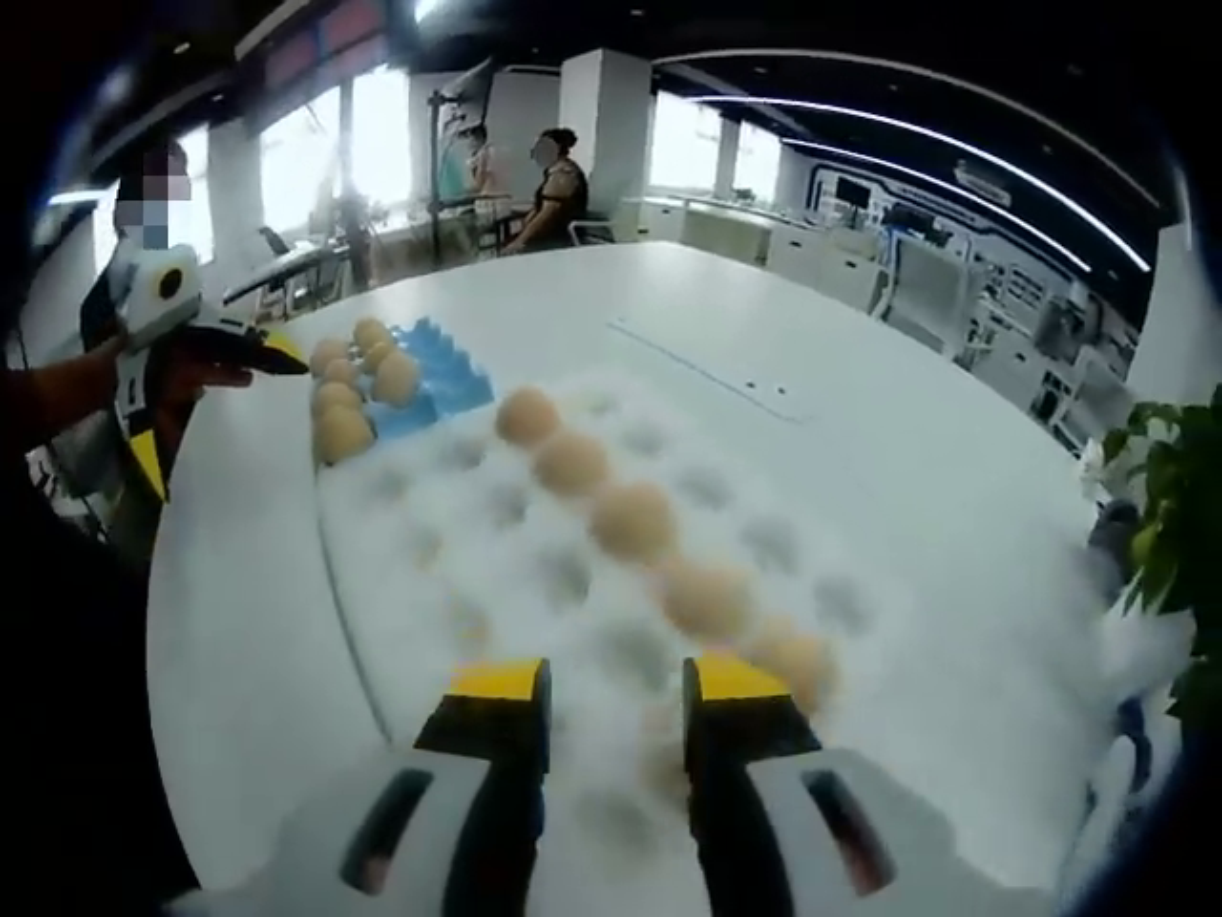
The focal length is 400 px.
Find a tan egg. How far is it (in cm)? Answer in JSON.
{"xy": [527, 419], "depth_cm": 24.3}
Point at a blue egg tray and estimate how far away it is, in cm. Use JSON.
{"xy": [455, 386], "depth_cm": 30.4}
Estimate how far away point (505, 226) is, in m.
2.412
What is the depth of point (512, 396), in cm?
25.3
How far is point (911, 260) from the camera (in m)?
1.231
